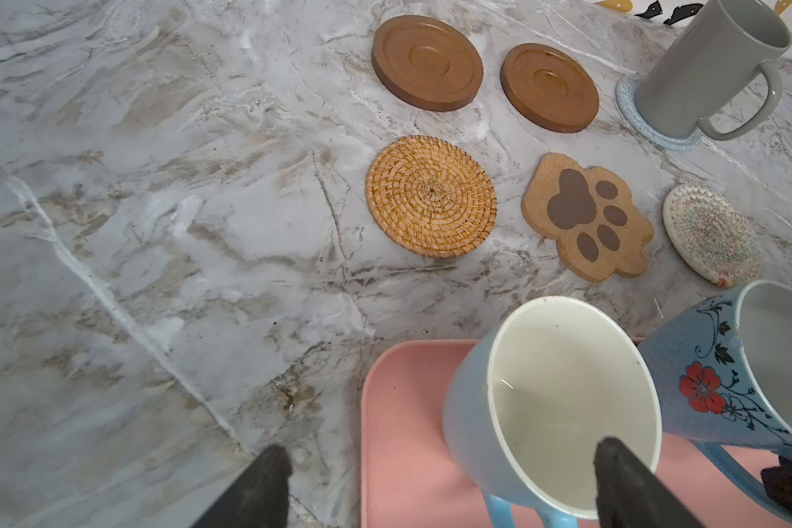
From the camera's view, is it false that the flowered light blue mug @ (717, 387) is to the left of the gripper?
Yes
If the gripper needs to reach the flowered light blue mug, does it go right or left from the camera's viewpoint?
Right
